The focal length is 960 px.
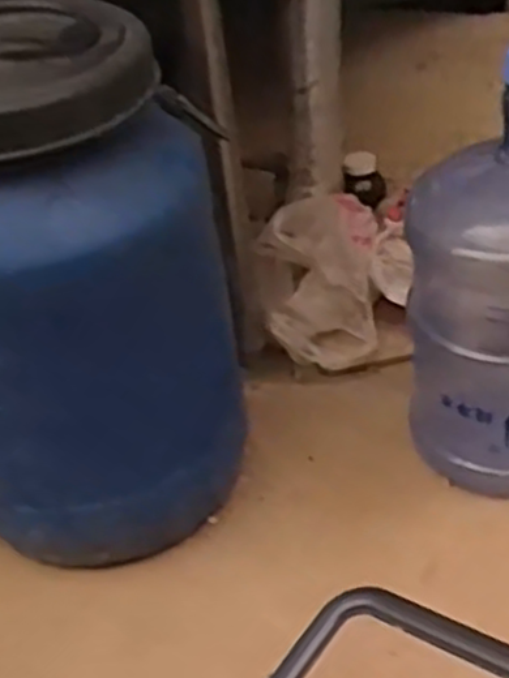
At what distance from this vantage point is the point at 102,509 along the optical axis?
1089mm

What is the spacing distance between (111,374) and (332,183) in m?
0.597

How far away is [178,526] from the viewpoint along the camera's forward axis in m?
1.167

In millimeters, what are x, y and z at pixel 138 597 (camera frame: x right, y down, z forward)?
(-136, 306, 1120)

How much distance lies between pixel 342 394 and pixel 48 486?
44.7 centimetres

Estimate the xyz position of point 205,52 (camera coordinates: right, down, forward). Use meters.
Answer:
(-0.052, -0.317, 1.128)

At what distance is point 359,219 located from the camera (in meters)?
1.357

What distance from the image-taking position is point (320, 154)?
1.451 meters

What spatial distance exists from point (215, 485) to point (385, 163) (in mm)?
647

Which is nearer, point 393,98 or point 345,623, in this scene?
point 345,623

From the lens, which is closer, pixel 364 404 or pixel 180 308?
pixel 180 308

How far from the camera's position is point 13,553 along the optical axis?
115.0cm

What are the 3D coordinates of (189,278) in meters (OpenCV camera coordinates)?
(-0.068, -0.063, 1.050)

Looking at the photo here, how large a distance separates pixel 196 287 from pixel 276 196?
0.599m

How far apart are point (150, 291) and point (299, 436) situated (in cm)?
33.1

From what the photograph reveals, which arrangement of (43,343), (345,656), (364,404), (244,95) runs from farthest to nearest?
(244,95)
(364,404)
(43,343)
(345,656)

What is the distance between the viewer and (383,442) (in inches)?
48.35

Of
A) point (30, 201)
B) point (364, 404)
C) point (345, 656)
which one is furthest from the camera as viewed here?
point (364, 404)

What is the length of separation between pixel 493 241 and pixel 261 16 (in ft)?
1.826

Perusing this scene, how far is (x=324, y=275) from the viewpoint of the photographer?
1353 millimetres

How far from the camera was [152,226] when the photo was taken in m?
0.975

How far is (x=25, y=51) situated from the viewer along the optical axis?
974mm

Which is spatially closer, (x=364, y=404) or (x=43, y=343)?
(x=43, y=343)
